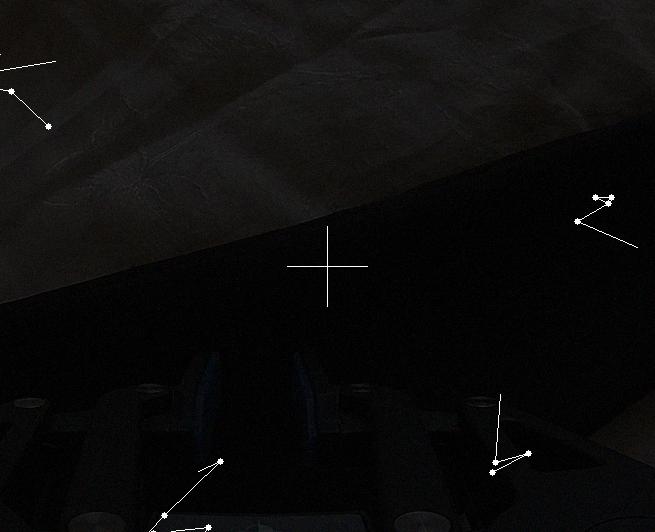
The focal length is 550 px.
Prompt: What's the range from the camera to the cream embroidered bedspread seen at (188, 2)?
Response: 218 mm

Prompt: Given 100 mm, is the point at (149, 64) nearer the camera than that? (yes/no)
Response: No

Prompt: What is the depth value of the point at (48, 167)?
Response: 200 mm

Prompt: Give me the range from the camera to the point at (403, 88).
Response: 211 mm

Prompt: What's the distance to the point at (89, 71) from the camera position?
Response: 212 mm

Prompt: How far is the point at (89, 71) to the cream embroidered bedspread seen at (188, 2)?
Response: 54 mm

